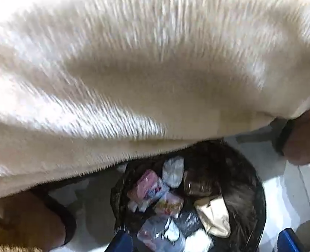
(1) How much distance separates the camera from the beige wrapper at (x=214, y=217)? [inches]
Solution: 16.2
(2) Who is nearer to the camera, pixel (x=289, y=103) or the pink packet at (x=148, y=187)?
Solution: pixel (x=289, y=103)
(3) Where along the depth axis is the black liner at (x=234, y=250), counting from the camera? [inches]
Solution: 13.2
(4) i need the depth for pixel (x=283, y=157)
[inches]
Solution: 19.9
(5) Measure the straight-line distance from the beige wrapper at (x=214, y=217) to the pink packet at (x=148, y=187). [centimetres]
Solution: 14.1
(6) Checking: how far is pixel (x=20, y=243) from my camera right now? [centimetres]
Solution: 20.5
